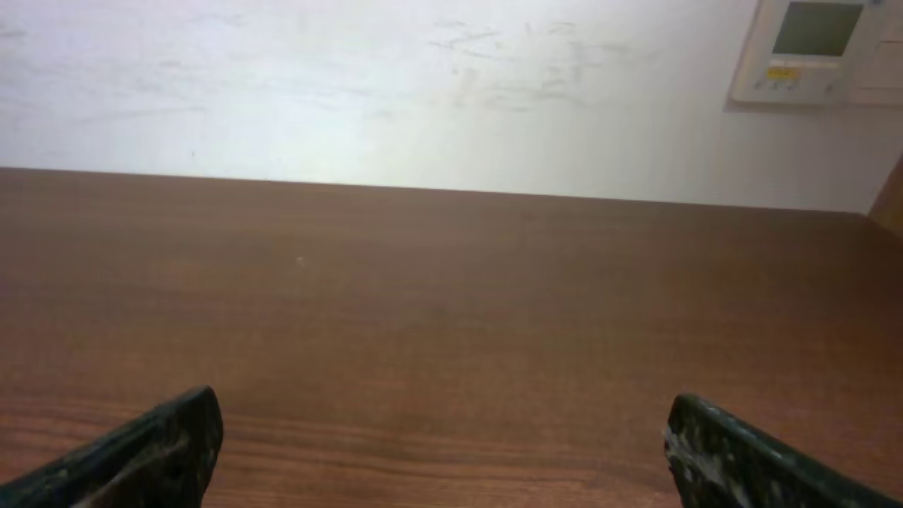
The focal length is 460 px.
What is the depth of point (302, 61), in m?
0.549
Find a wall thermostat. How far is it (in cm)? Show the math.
Pixel: (817, 50)
Edge pixels: (744, 52), (871, 52)
Apparent size = 871 - 744 = 127 px
Actual size ≈ 14.1 cm
Depth = focal length * actual size / apparent size = 460 * 14.1 / 127 = 51.1 cm
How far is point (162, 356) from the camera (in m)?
0.336
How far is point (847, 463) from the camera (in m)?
0.284
